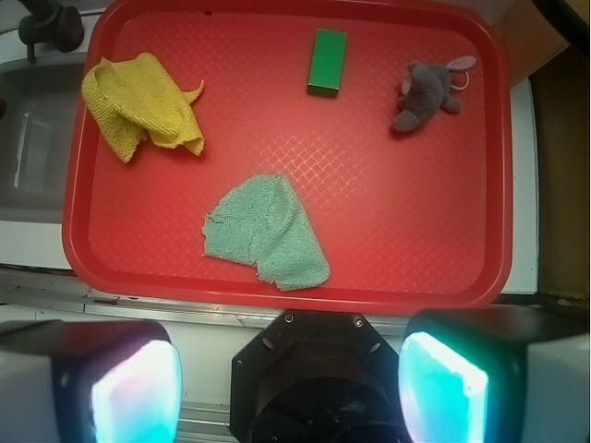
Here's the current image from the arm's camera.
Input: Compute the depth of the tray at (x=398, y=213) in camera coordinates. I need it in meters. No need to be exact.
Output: Estimated at 0.29 meters.
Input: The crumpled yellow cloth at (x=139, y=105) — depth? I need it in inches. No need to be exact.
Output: Estimated at 11 inches.
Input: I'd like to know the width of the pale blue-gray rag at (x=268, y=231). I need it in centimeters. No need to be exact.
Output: 9 centimeters or so.
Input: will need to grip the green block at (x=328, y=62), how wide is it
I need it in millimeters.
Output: 31 millimeters wide.
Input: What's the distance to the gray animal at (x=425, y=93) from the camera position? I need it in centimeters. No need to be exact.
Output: Roughly 26 centimeters from the viewpoint.
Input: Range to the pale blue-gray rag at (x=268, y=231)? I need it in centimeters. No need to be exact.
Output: That's 28 centimeters.
